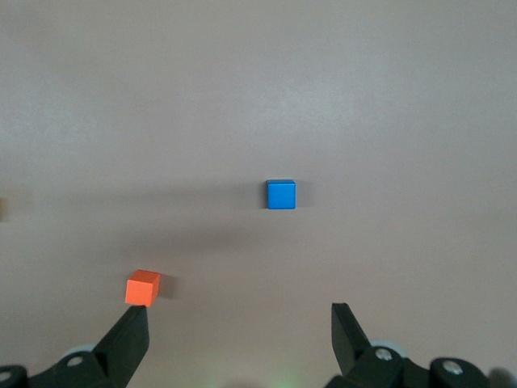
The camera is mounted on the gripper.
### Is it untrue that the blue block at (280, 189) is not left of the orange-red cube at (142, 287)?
no

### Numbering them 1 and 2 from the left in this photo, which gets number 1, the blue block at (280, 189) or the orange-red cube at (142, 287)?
the orange-red cube

